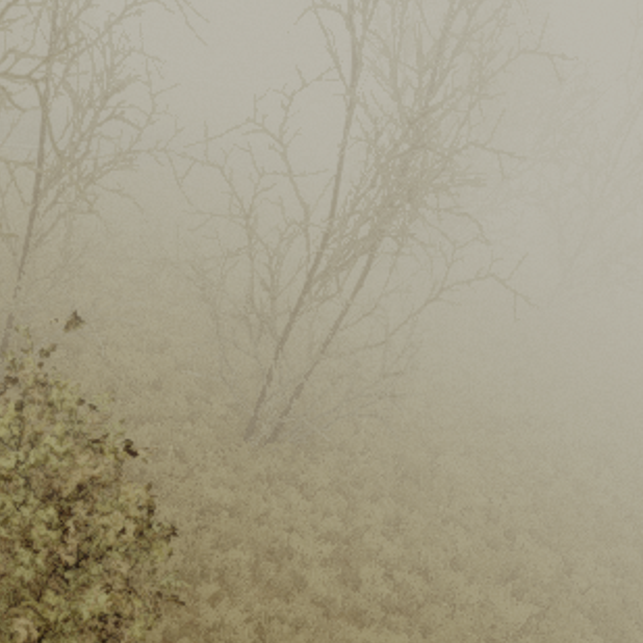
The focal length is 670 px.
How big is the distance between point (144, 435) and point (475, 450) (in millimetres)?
8752

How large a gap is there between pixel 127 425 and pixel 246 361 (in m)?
4.90

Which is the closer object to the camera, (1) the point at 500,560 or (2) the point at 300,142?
(1) the point at 500,560

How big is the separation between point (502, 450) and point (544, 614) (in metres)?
5.25

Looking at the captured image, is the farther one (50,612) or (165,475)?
(165,475)

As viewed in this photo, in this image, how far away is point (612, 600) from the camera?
1251 cm

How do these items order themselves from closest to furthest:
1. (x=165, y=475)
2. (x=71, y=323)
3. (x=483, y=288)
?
(x=71, y=323) → (x=165, y=475) → (x=483, y=288)

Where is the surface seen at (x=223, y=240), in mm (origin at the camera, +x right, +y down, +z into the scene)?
(-3630, -2905, 23888)

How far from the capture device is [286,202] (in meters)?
33.9

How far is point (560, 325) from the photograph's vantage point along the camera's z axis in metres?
32.9

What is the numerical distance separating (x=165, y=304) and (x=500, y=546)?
384 inches

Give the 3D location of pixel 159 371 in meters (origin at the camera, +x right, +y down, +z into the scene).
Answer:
(-3.49, 1.07, 13.80)

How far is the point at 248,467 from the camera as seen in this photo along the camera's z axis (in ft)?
39.1

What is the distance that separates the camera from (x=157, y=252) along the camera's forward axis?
64.0 ft

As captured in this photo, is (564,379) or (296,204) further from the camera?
(296,204)

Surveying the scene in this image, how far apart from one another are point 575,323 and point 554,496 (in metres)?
18.5

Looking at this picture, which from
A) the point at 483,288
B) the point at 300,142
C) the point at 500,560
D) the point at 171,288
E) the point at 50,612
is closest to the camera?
the point at 50,612

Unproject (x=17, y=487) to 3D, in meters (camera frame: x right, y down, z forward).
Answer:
(-2.48, 1.35, 5.12)

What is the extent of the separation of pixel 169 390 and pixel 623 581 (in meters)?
9.86

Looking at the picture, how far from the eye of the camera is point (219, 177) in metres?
32.5

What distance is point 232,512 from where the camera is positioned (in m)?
10.9
